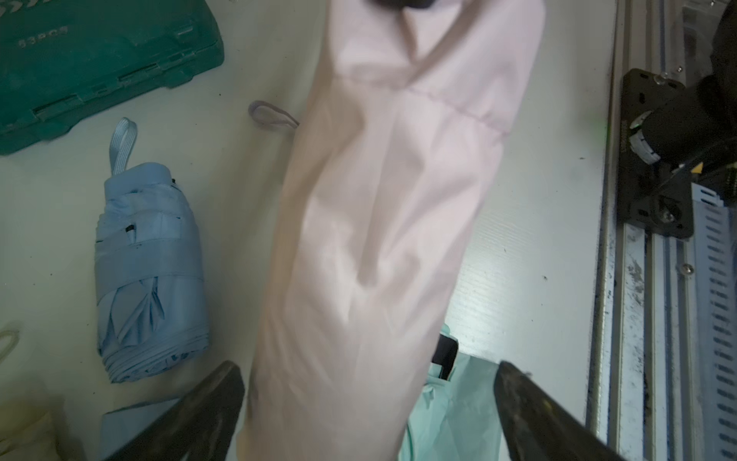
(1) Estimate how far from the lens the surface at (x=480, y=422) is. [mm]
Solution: 197 mm
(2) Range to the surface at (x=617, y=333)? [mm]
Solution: 240 mm
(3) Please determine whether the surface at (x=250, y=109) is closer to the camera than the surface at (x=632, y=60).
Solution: yes
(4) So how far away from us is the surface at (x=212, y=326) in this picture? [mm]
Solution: 220 mm
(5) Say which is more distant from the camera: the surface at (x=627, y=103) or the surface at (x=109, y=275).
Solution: the surface at (x=627, y=103)
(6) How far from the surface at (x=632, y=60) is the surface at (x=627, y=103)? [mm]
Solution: 80 mm
